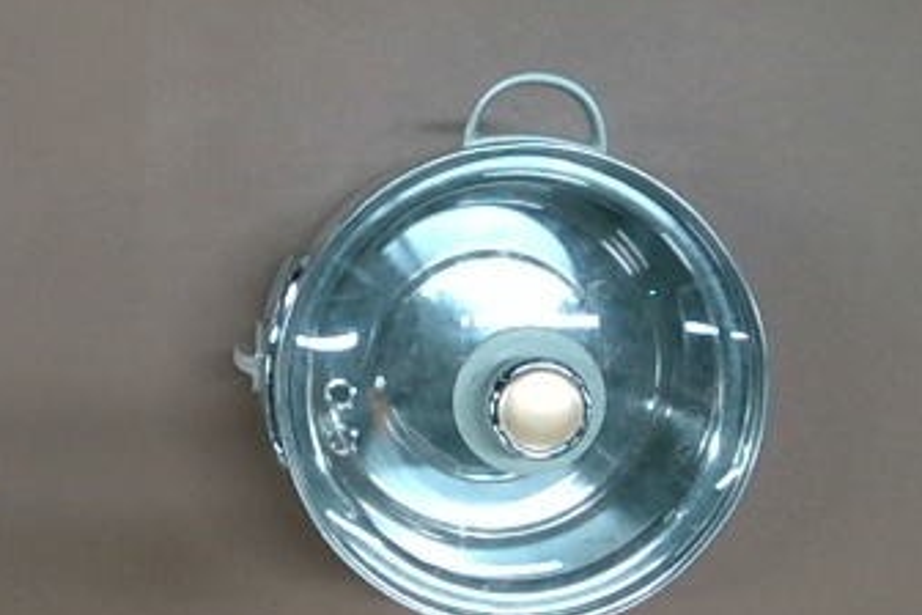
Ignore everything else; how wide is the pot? Approximately 24.8 centimeters
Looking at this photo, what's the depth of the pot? Approximately 47.2 centimeters
